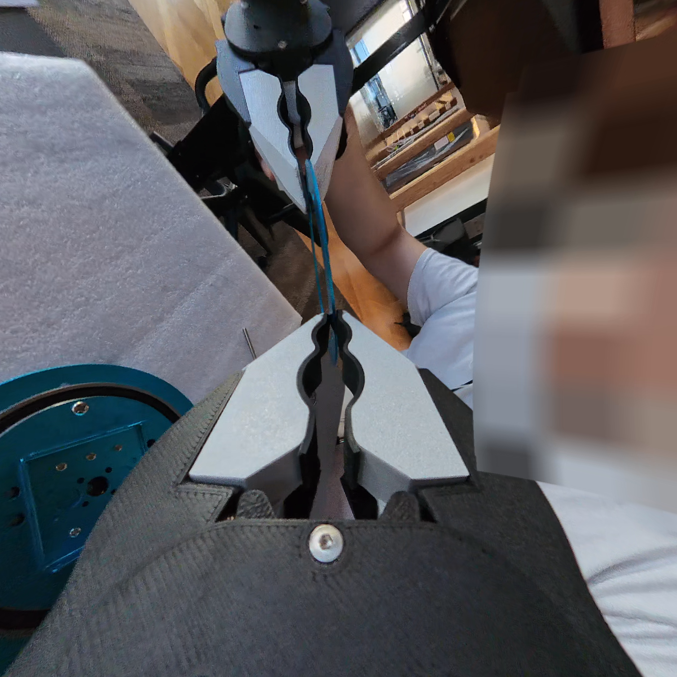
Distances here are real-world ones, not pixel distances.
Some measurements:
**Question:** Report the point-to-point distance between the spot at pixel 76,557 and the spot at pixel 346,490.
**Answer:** 0.246 meters.

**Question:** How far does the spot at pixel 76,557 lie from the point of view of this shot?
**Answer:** 0.111 meters.

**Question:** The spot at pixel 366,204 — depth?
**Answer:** 0.383 meters.

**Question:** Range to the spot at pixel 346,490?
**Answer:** 0.316 meters.

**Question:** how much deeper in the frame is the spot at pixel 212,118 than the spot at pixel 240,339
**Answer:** 0.295 meters.

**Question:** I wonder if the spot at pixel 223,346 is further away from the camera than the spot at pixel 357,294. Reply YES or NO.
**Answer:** NO.

